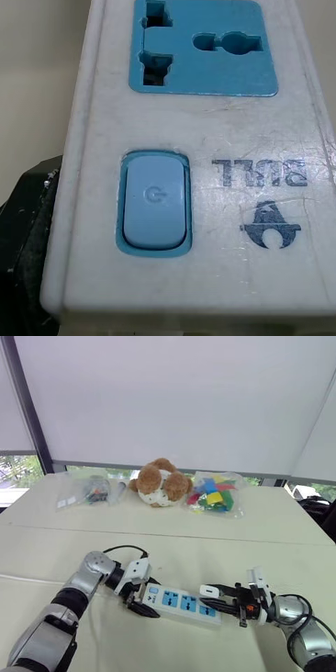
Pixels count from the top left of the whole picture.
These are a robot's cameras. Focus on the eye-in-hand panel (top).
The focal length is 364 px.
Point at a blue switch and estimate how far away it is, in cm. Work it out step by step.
Pixel: (155, 214)
Edge pixels: (154, 155), (154, 249)
Apparent span = 249 - 155 = 94 px
Physical span: about 1.8 cm
Depth = focal length * physical span / apparent span = 364 * 1.8 / 94 = 7.0 cm
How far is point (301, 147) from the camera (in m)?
0.073
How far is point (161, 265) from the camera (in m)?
0.061
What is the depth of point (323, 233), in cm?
6.5
